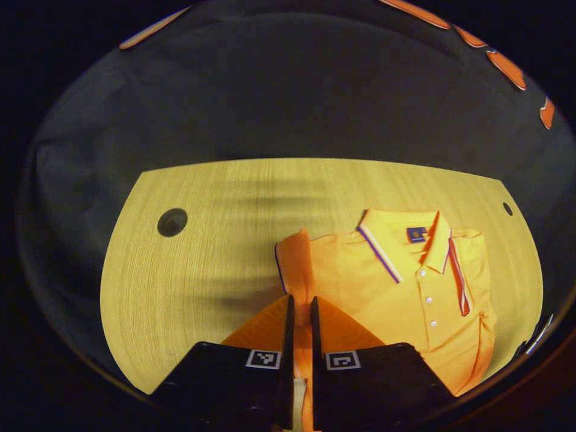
- How far is the point at <159, 293> from me, looking through this camera? Answer in centimeters. Leave out the unit.
= 18.6
- Estimate the camera's range to the point at <376, 283>. Answer in centimeters. Leave out the unit.
= 20.5
- Depth-wise, which is further back, the point at <300, 287> or the point at <350, 129>?
= point at <350, 129>
- Give me the depth of the point at <275, 237>. Answer in centimeters. Leave out the unit.
= 24.0
- What's the depth of the point at <223, 203> in this frame? Answer in centimeters. Leave out the unit.
= 27.4
